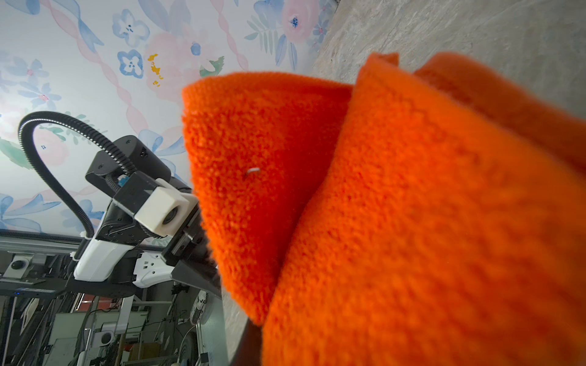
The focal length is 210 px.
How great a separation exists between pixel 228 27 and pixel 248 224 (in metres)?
0.719

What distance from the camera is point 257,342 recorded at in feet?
0.196

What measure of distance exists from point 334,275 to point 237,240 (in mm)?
29

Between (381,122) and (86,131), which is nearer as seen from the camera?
(381,122)

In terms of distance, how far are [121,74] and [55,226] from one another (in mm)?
474

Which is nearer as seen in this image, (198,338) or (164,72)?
(164,72)

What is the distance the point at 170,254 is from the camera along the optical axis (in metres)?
0.236

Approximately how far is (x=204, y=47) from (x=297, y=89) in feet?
2.201

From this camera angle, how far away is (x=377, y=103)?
2.25 inches

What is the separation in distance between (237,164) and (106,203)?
0.784 metres

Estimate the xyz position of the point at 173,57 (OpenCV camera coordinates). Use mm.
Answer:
(-298, -330, 575)

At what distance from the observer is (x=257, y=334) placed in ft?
0.199

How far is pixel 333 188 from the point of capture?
61mm

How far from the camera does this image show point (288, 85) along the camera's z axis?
67 millimetres

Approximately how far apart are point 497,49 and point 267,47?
573 mm

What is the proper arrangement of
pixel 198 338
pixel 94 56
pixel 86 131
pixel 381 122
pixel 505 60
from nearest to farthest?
1. pixel 381 122
2. pixel 86 131
3. pixel 505 60
4. pixel 94 56
5. pixel 198 338

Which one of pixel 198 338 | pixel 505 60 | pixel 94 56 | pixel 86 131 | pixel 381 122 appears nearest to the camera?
pixel 381 122

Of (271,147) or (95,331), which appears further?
(95,331)

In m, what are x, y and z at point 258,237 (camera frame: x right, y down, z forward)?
(-0.007, 0.016, 0.064)

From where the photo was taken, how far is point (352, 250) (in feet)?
0.170

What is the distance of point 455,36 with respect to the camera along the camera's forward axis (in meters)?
0.341

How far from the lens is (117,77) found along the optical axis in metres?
0.536

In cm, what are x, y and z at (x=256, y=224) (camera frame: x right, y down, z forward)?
(-0.7, 1.2, 6.4)
